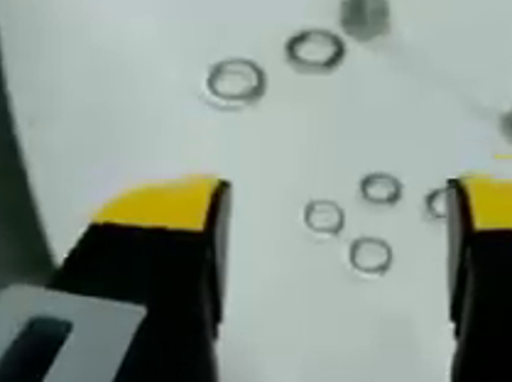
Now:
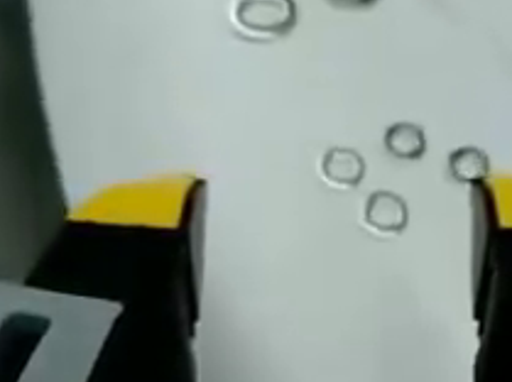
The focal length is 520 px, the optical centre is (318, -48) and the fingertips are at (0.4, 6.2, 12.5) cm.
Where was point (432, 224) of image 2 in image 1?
[412, 262]
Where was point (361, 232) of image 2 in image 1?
[346, 275]
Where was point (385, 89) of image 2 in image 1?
[356, 143]
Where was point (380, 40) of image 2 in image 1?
[346, 98]
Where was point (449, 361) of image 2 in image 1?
out of view
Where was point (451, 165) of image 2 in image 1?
[428, 206]
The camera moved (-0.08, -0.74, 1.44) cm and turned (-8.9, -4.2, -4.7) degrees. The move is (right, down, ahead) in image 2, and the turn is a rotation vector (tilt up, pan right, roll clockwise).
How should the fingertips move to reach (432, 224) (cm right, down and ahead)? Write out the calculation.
Match in image 1: (412, 262)
Lens distortion: too large to triangulate
Depth by eye ~ 17.5 cm
Right of the camera ~ 4.3 cm
Down from the camera ~ 10.4 cm
From the fingertips = (right, down, depth) - fingertips = (4.3, 10.4, 17.5) - (0.4, 6.2, 12.5) = (3.9, 4.2, 5.0) cm
Is that point where the fingertips would close? no
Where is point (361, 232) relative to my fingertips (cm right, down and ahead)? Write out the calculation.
Match in image 1: (346, 275)
Lens distortion: too large to triangulate
Depth by eye ~ 17.4 cm
Right of the camera ~ 1.6 cm
Down from the camera ~ 10.5 cm
From the fingertips = (right, down, depth) - fingertips = (1.6, 10.5, 17.4) - (0.4, 6.2, 12.5) = (1.2, 4.3, 4.9) cm
Is that point where the fingertips would close? no
